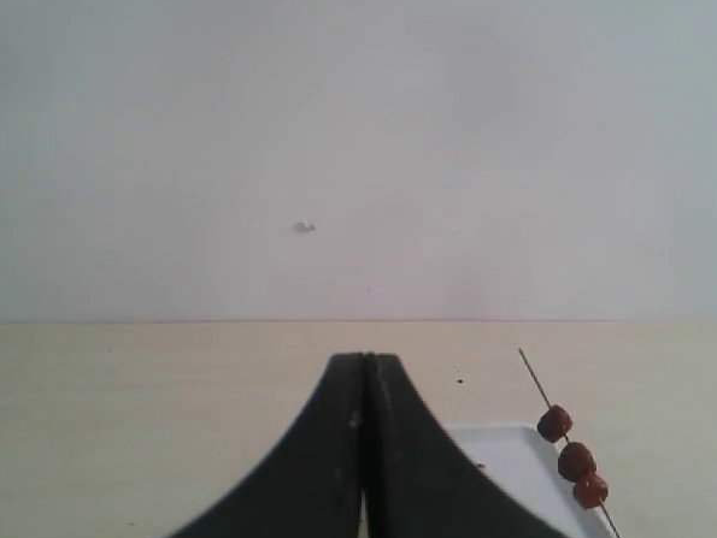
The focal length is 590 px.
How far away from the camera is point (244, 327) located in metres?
0.673

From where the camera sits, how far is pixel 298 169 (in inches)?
23.22

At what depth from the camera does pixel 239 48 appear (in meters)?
0.511

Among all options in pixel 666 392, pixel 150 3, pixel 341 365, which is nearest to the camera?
pixel 341 365

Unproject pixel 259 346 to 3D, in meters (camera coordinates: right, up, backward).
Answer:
(-0.107, -0.083, -0.650)

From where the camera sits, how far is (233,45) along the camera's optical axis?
508 millimetres

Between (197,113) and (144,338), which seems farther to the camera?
(144,338)

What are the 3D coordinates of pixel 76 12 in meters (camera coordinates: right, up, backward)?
(-0.223, 0.203, -0.466)

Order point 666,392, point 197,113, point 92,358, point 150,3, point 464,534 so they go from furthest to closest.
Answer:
point 666,392, point 92,358, point 197,113, point 150,3, point 464,534

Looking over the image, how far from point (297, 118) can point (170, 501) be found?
1.131 ft

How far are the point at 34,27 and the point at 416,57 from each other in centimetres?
32.3

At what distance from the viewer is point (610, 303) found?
2.628ft

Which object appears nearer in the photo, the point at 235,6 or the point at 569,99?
the point at 235,6

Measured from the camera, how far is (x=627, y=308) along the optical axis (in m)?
0.813

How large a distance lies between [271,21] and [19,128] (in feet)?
0.764

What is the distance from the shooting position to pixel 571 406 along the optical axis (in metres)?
0.651

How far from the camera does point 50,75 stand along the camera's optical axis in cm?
48.8

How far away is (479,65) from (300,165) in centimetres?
20.1

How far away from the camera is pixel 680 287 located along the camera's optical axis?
81.5 centimetres

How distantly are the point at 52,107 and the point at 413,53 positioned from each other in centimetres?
32.2

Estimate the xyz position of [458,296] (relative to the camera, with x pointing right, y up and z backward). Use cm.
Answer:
(12.4, -3.4, -73.4)

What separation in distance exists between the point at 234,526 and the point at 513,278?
70.6cm
